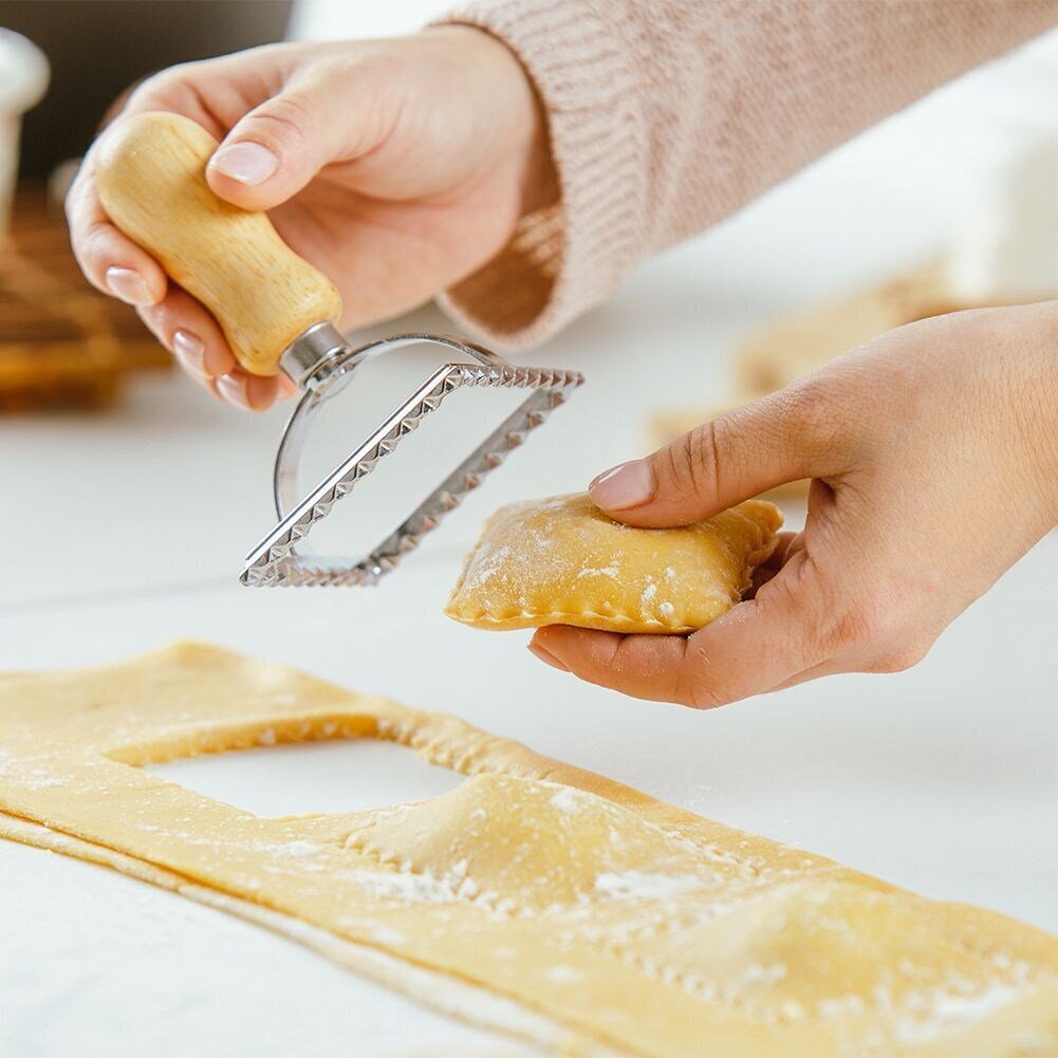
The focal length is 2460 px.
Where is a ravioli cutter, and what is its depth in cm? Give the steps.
Position in the image: (296, 346)
Opposite edges: (114, 126), (440, 519)
Size in pixels = √((440 − 114)² + (519 − 126)²) = 511 px
True size ≈ 10.5 cm
Depth = focal length × true size ÷ size in pixels = 2460 × 10.5 ÷ 511 = 50.5 cm
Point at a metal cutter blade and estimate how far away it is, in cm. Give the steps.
Position in the image: (382, 442)
Opposite edges: (239, 579), (560, 369)
Size in pixels = √((560 − 239)² + (579 − 369)²) = 384 px
True size ≈ 7.8 cm
Depth = focal length × true size ÷ size in pixels = 2460 × 7.8 ÷ 384 = 50.0 cm
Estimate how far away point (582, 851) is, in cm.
44.7
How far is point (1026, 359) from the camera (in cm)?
48.3
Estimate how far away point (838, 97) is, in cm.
65.6
